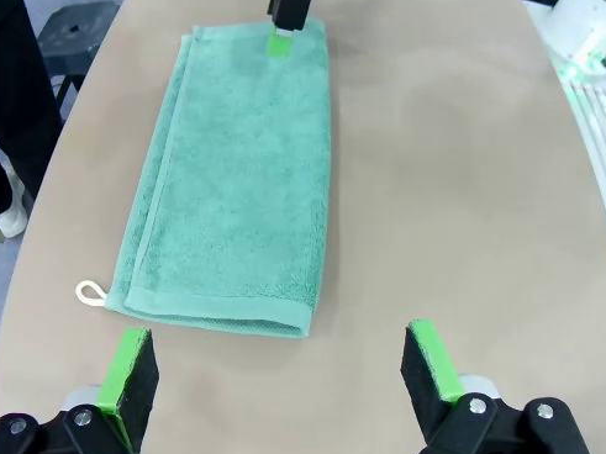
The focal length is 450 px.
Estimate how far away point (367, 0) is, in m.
0.553
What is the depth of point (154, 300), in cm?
35.3
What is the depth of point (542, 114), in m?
0.465
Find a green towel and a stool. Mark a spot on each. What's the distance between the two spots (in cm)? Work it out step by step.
Green towel: pixel (224, 242), depth ~ 38.1 cm
Stool: pixel (70, 38), depth ~ 121.5 cm
Difference in the image plane ~ 82.3 cm
Depth difference = 121.5 - 38.1 = 83.4 cm
Total distance = sqrt(difference in the image plane**2 + depth difference**2) = sqrt(82.3**2 + 83.4**2) = 117.2 cm
